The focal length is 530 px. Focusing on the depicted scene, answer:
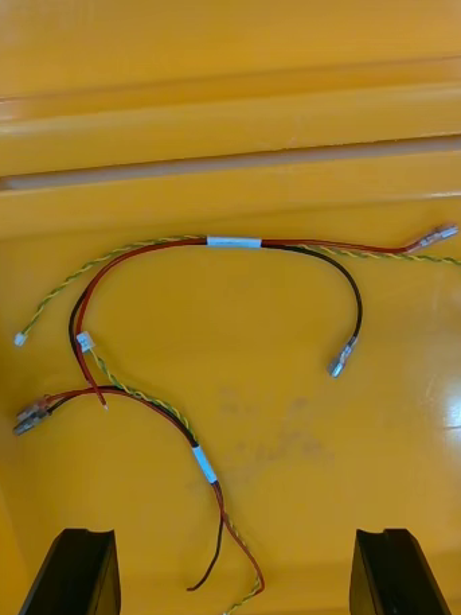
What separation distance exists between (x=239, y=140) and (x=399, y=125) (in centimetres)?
4.6

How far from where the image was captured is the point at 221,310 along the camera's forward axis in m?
0.242

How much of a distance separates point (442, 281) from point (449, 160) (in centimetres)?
9.7

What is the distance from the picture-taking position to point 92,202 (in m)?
0.156

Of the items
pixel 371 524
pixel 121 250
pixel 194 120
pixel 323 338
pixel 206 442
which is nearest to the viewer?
pixel 194 120

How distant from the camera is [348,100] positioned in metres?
0.147

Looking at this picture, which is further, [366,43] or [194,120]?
[366,43]

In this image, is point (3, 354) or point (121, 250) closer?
point (121, 250)

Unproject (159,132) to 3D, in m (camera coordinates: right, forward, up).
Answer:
(-0.020, 0.148, 0.049)

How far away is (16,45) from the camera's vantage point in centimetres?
19.4

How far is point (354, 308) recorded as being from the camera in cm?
24.3

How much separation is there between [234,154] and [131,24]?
0.268 ft

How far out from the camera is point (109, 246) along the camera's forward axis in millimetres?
229

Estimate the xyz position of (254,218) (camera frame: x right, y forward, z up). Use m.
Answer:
(0.010, 0.224, 0.038)

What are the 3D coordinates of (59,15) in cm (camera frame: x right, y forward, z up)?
(-6.3, 19.0, 10.7)

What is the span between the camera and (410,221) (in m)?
0.226

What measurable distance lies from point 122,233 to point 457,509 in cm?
23.6

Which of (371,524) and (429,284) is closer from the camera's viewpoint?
(429,284)

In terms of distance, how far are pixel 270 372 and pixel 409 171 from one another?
5.10 inches

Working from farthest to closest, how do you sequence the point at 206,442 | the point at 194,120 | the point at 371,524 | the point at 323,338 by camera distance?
the point at 371,524 > the point at 206,442 > the point at 323,338 > the point at 194,120

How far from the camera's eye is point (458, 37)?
0.197 m

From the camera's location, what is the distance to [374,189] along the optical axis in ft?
0.511

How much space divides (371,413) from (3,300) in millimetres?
184
